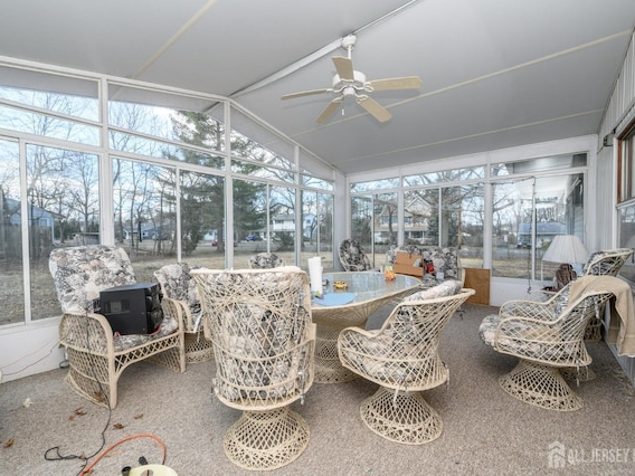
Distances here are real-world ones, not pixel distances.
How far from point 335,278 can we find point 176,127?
9.47 ft

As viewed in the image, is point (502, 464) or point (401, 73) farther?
point (401, 73)

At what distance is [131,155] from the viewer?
3.32 metres

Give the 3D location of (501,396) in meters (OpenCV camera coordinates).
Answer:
(1.41, 1.22, 2.29)

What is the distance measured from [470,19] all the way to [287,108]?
2.41 meters

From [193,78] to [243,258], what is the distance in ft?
8.31

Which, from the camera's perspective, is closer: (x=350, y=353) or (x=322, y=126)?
(x=350, y=353)

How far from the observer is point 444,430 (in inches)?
74.2

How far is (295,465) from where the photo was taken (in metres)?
1.60

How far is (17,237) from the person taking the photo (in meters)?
2.63

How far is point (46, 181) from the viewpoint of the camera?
110 inches

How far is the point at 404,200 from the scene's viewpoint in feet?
19.5

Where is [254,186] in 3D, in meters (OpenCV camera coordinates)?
(-1.06, -0.86, 4.81)

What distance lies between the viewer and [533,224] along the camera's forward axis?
4721 millimetres

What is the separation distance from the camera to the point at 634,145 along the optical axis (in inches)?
109

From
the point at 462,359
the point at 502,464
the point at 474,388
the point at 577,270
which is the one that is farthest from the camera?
the point at 577,270

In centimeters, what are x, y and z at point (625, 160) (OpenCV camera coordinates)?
(304, -77, 298)

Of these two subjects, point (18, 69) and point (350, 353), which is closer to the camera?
point (350, 353)

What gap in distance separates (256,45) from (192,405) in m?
3.28

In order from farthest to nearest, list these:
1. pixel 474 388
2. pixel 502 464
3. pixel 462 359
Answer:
pixel 462 359 → pixel 474 388 → pixel 502 464

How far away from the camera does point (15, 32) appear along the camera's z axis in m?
2.35

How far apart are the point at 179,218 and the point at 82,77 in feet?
5.80

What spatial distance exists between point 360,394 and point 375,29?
3237mm
